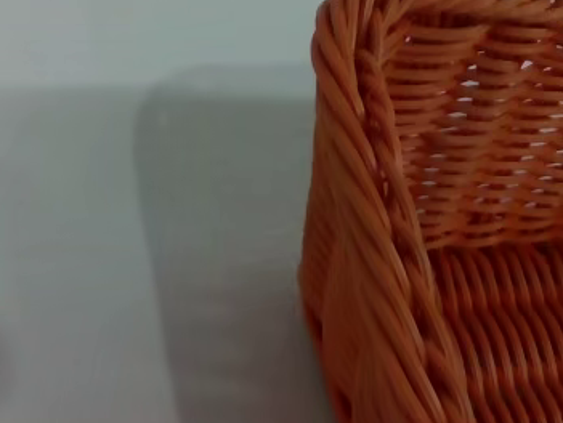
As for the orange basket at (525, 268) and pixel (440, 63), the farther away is the orange basket at (525, 268).
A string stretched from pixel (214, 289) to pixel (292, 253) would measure 3.0 cm.
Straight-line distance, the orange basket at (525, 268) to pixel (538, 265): 0.6 cm.
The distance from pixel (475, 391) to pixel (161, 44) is 14.2 cm.
